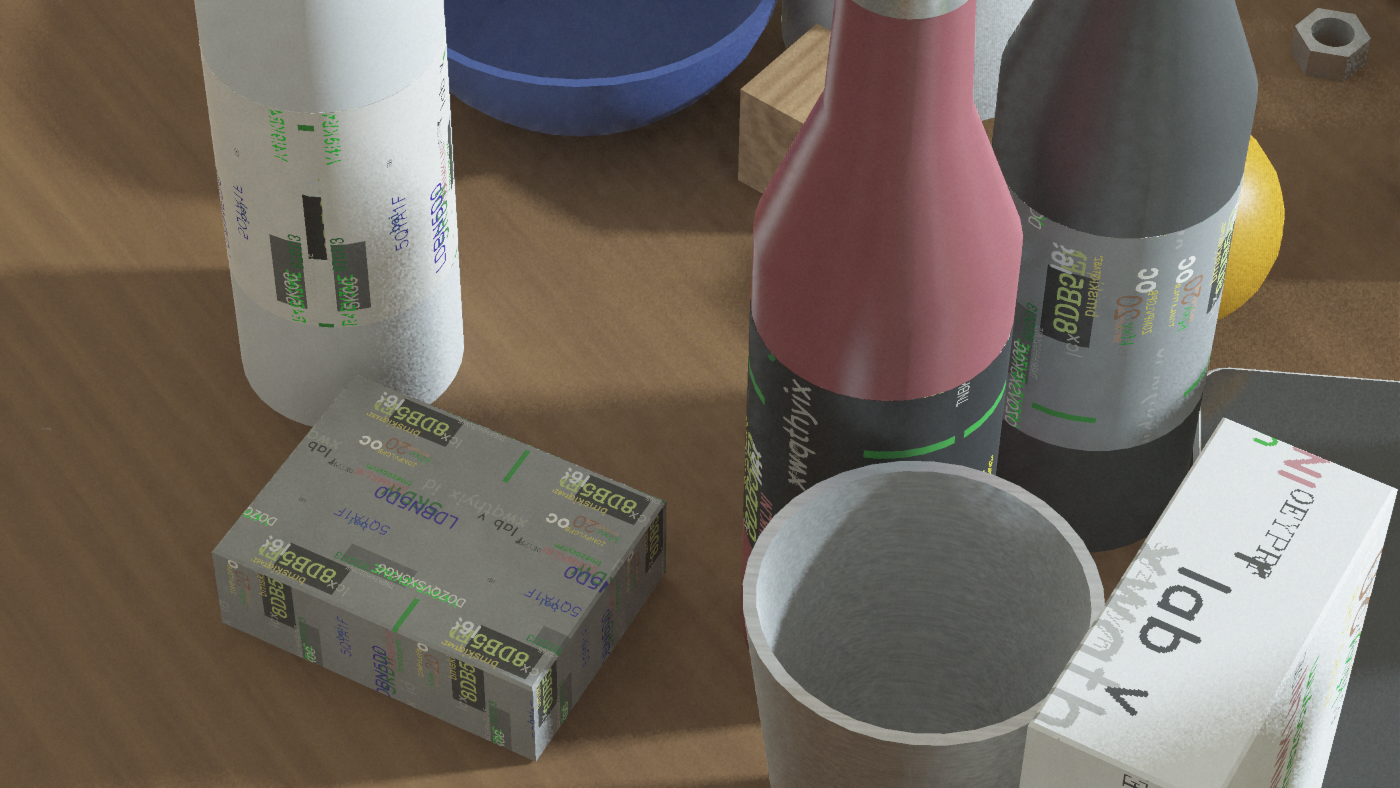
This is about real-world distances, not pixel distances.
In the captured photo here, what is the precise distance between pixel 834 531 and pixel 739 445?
0.442 feet

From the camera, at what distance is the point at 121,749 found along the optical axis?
2.681ft

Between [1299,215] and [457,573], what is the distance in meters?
0.278

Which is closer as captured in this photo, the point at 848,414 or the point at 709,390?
the point at 848,414

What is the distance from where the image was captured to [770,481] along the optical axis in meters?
0.782

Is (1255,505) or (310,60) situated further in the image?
(310,60)

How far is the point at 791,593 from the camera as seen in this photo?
2.471ft

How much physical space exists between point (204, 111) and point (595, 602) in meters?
0.236

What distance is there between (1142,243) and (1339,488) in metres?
0.131

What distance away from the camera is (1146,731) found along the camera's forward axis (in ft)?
2.036

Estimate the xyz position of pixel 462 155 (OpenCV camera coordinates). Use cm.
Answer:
(-6.8, -6.8, 95.8)

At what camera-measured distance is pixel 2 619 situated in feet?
2.768

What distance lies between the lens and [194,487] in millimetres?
873

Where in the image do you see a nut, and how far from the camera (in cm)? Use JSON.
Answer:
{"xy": [1332, 33], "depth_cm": 99.1}

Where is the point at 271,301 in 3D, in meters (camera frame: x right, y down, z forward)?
(-0.110, -0.024, 0.857)

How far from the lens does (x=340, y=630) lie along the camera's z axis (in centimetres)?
81.8

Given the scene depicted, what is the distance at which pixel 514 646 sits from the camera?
0.803m

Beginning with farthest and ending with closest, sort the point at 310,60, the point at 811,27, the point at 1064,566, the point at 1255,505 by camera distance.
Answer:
the point at 811,27, the point at 310,60, the point at 1064,566, the point at 1255,505
